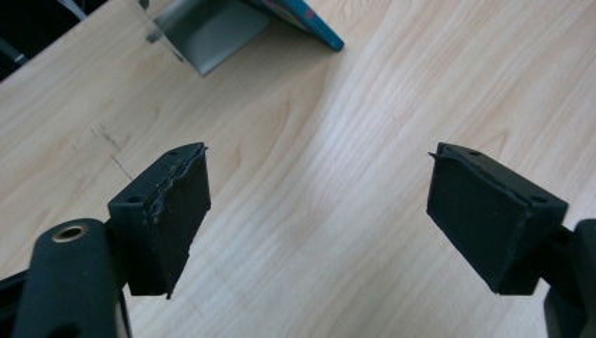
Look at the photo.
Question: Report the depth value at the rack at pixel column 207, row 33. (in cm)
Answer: 29 centimetres.

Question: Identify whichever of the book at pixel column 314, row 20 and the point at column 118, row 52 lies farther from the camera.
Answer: The point at column 118, row 52 is the more distant one.

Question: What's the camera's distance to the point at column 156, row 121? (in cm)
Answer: Depth: 25 centimetres.

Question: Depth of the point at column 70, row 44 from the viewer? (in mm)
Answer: The depth is 360 millimetres.

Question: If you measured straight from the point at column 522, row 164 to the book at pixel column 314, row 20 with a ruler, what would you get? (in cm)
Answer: The distance is about 15 centimetres.

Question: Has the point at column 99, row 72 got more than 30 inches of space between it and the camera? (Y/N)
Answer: N

